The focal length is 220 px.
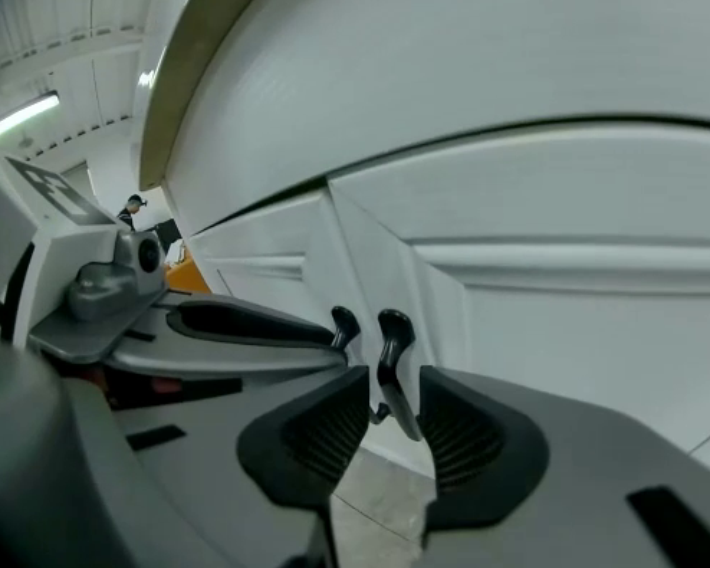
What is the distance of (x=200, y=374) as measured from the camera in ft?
0.26

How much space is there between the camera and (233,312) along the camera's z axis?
0.12 m

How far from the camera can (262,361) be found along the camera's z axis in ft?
0.31

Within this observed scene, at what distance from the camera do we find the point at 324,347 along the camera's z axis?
0.12m

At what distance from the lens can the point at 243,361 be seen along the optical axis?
91 mm

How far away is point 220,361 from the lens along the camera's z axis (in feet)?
0.28
